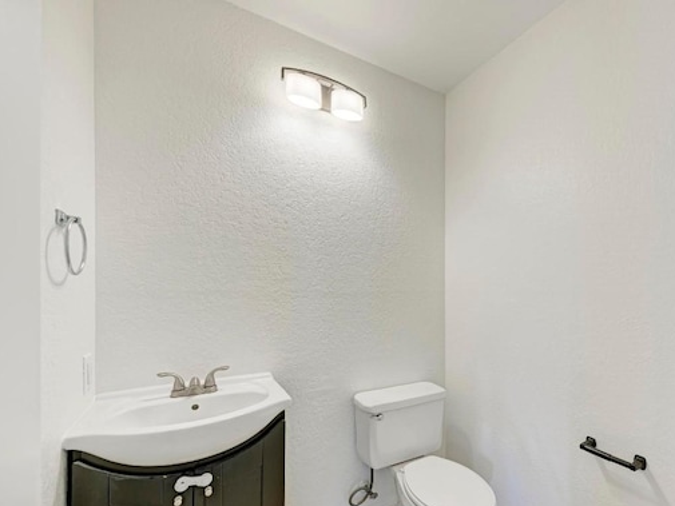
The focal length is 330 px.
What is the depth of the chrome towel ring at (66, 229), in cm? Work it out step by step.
Edge pixels: (59, 209), (76, 276)
Physical size ≈ 19.8 cm
Apparent size = √((76 - 59)² + (276 - 209)²) = 69 px
Depth = focal length · physical size / apparent size = 330 · 19.8 / 69 = 94.7 cm
